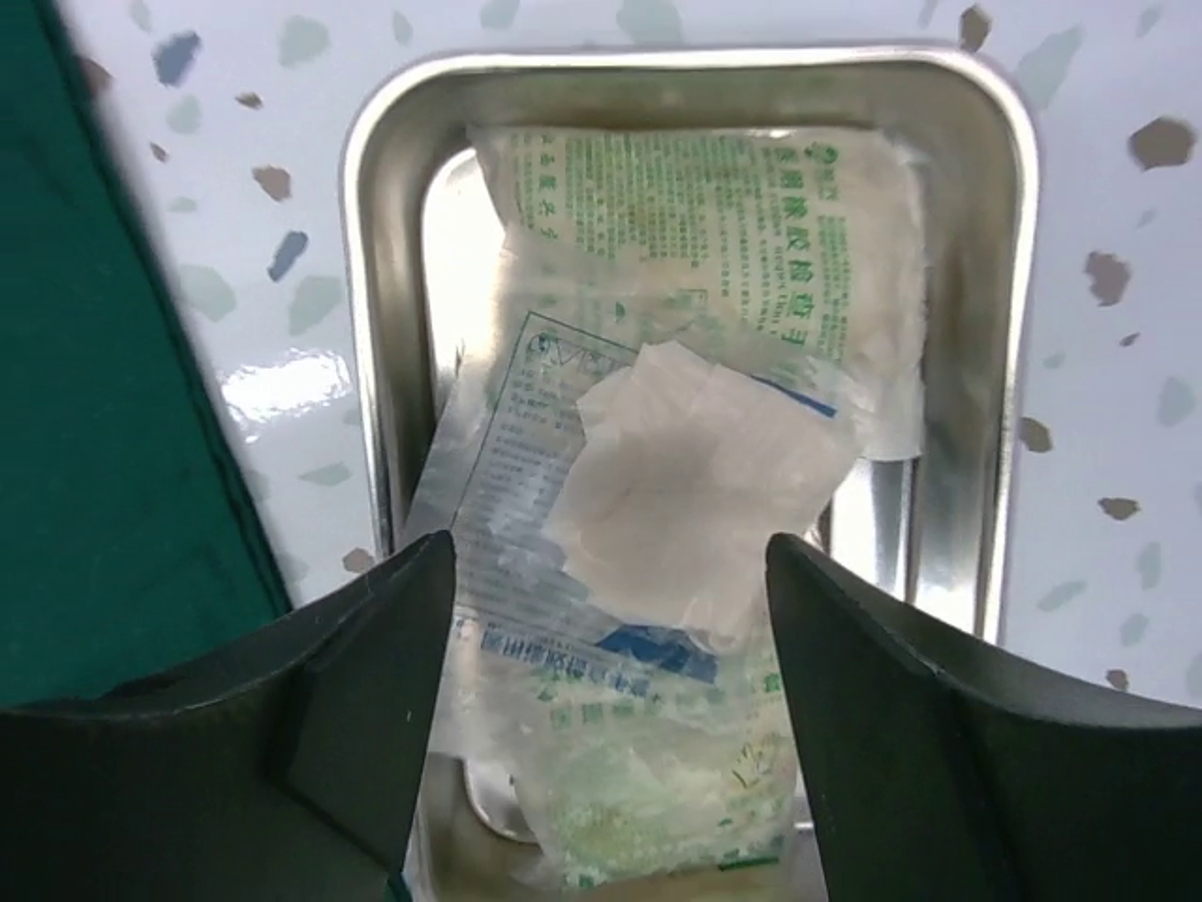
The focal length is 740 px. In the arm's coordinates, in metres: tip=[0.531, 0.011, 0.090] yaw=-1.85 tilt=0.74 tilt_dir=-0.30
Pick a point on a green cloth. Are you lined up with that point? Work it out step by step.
Green cloth: at (136, 564)
Where the gripper would land, going straight down: (608, 518)
Error right in the picture ≈ -0.143 m
Error up in the picture ≈ -0.023 m
Picture right, in the arm's axes = (cos(yaw), sin(yaw)) = (cos(-1.85), sin(-1.85)) = (-0.276, -0.961)
Picture up, in the arm's axes = (-sin(yaw), cos(yaw)) = (0.961, -0.276)
Move = error right × picture right + error up × picture up = -0.143 × (-0.276, -0.961) + (-0.023) × (0.961, -0.276) = (0.017, 0.144) m
Goal = tip + move = (0.531, 0.011) + (0.017, 0.144) = (0.548, 0.155) m
Distance to move = √(0.017² + 0.144²) = 0.145 m
Lined up (within 0.02 m)? 0.145 ≥ 0.02, so no
